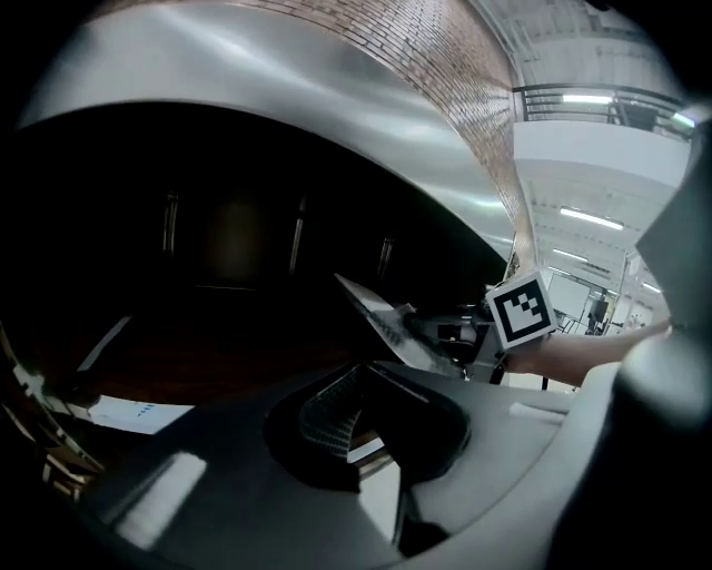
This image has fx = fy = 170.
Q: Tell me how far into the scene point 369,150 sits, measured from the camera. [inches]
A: About 3.3 inches
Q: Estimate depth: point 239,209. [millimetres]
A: About 374 millimetres
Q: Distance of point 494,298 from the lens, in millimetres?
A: About 142 millimetres
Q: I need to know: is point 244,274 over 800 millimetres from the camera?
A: No
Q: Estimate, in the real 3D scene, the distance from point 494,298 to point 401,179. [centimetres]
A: About 14.5 centimetres
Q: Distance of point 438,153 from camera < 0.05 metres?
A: No
